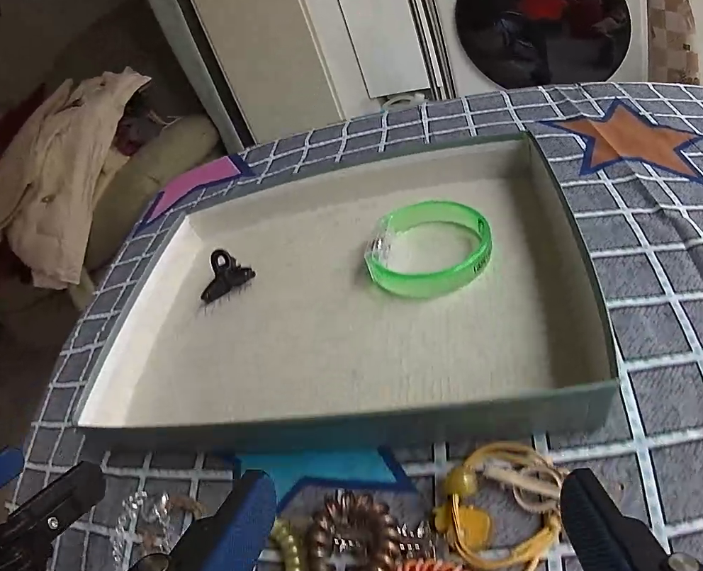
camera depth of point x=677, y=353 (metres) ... 0.163
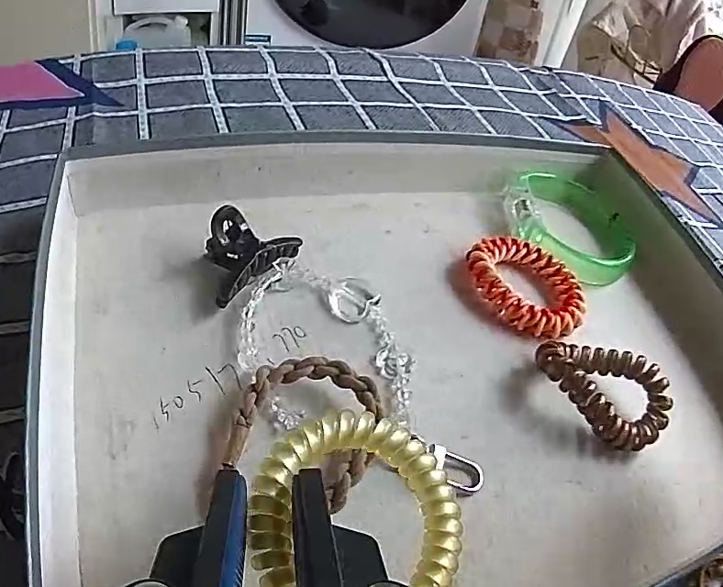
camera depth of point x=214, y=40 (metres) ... 1.105
